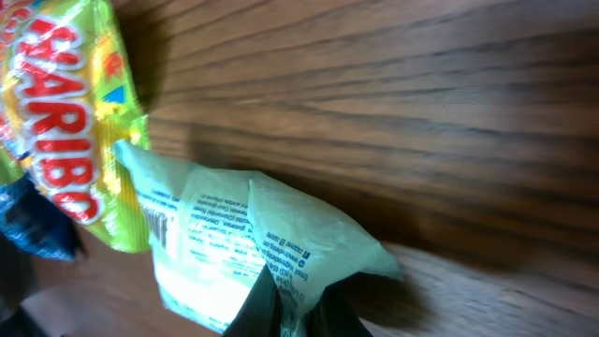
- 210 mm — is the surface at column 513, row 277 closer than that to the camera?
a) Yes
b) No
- a) Yes
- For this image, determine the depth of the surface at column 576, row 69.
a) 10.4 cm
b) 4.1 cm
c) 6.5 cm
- c) 6.5 cm
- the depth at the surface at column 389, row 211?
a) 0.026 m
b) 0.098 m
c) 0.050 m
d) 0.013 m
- b) 0.098 m
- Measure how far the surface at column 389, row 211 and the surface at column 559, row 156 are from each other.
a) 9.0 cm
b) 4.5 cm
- b) 4.5 cm
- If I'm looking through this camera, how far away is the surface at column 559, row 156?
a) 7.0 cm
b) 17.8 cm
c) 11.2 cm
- a) 7.0 cm
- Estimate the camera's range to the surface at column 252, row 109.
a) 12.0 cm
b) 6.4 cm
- a) 12.0 cm
